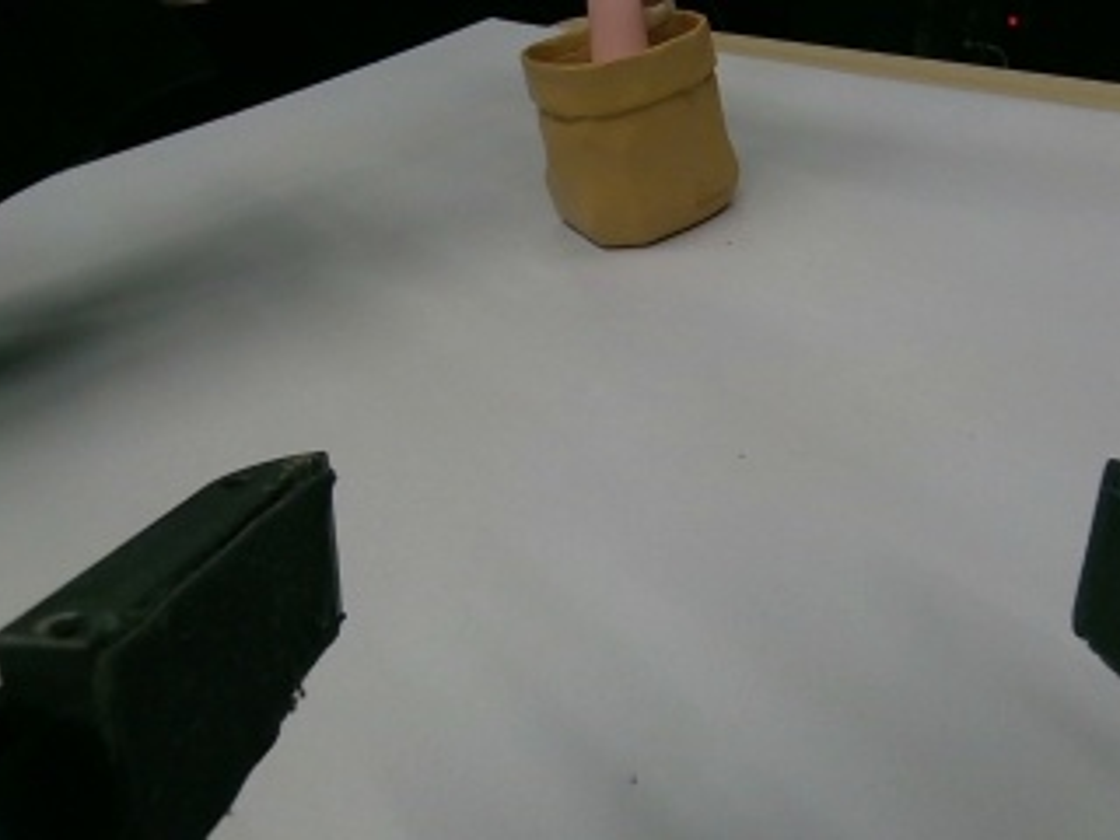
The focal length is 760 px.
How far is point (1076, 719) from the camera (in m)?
0.151
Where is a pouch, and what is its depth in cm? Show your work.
Position in the image: (642, 131)
Endpoints: (619, 61), (655, 240)
Apparent size = √((655 − 619)² + (240 − 61)²) = 183 px
Real size ≈ 7.1 cm
Distance = focal length × real size ÷ apparent size = 760 × 7.1 ÷ 183 = 29.5 cm
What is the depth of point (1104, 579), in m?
0.082
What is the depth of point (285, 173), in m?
0.474
